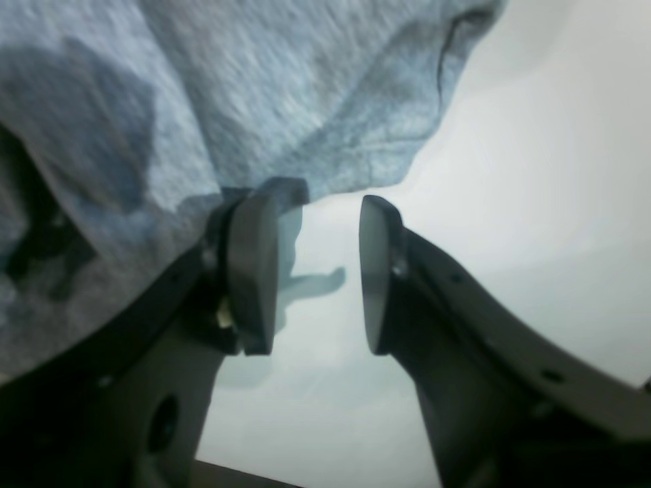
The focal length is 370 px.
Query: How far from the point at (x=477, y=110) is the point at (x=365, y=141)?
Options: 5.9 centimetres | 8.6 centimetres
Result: 5.9 centimetres
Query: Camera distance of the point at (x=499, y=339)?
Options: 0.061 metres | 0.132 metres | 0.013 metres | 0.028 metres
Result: 0.061 metres
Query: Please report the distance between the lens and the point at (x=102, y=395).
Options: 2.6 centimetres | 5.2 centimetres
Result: 5.2 centimetres
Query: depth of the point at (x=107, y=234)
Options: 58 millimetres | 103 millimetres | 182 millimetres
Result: 103 millimetres
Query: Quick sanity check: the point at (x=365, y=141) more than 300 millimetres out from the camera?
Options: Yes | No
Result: No
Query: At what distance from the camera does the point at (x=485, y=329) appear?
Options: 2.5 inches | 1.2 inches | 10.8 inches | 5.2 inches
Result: 2.5 inches
